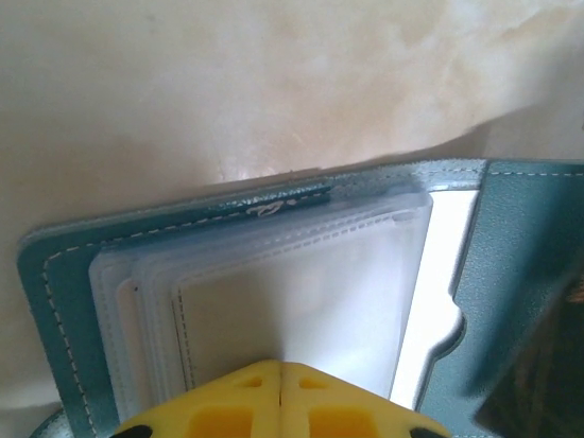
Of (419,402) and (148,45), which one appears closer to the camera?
(148,45)

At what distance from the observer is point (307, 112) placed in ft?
0.262

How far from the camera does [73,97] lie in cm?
6.0

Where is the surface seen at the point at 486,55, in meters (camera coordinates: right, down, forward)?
(0.044, -0.037, 0.096)

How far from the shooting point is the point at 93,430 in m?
0.081

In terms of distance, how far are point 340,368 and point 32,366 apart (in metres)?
0.068

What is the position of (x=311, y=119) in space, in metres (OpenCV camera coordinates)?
(0.004, -0.019, 0.081)

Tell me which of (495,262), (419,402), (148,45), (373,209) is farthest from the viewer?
(419,402)

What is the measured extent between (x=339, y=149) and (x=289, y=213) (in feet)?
0.057

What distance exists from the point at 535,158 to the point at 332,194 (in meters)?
0.074

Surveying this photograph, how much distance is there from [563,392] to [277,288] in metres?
0.095

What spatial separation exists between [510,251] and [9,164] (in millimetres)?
110

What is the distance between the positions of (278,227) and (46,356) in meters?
0.050

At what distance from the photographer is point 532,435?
0.126 meters

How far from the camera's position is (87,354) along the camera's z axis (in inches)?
2.86

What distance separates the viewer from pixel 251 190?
0.267ft

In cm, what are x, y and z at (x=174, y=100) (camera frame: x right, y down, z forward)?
(-1.9, -1.9, 6.7)

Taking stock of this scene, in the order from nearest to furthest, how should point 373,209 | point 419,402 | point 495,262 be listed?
point 373,209
point 495,262
point 419,402

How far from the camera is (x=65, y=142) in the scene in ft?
0.203

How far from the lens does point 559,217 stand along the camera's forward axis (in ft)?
0.343

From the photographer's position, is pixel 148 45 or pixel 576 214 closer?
pixel 148 45

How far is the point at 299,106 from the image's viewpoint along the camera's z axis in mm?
79

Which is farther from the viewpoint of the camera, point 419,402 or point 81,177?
point 419,402
